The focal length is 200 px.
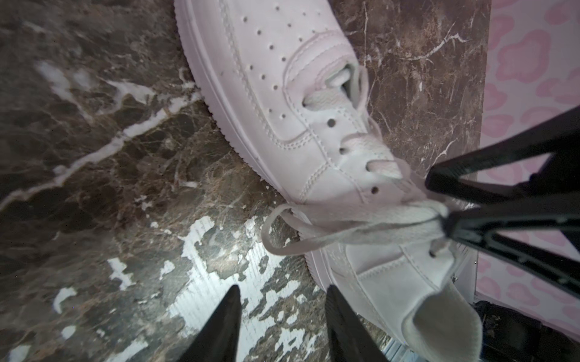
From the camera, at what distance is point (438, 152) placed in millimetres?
345

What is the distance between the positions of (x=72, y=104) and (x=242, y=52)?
0.282 ft

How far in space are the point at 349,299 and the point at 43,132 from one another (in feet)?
0.647

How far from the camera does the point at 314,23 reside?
93mm

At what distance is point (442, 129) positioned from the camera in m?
0.342

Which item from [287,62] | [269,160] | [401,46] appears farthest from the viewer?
[401,46]

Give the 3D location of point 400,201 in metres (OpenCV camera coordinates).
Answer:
(0.058, 0.009, 0.099)

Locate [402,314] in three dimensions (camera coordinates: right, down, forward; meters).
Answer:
(0.071, 0.074, 0.119)

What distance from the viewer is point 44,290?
101mm

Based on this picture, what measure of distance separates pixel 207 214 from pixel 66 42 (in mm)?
107

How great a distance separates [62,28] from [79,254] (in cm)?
10.3

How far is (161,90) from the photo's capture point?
0.384 ft

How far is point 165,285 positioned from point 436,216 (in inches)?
6.35

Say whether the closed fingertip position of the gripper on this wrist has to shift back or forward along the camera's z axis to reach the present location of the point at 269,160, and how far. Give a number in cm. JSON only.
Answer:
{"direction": "forward", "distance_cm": 1.9}

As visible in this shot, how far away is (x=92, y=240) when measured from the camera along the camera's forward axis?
0.109 meters

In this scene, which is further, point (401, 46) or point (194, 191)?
point (401, 46)

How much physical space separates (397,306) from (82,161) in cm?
18.7

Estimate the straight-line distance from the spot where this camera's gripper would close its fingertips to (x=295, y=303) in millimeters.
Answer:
127

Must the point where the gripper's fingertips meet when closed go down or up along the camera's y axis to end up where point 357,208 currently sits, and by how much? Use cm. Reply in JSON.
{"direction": "up", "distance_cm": 3.8}

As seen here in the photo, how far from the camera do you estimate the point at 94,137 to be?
0.341 feet

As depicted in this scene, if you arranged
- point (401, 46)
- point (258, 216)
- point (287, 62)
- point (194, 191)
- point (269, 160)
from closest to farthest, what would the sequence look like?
point (287, 62) → point (269, 160) → point (194, 191) → point (258, 216) → point (401, 46)

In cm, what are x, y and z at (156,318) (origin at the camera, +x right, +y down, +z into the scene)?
(-8.2, 8.5, 13.2)

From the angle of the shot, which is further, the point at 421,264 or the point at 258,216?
the point at 258,216

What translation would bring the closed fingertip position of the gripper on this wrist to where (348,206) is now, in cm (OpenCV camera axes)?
(3.5, -3.8, 1.1)

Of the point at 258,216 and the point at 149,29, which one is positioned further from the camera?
the point at 258,216

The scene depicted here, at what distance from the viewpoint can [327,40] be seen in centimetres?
9.4

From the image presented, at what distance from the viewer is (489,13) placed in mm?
391
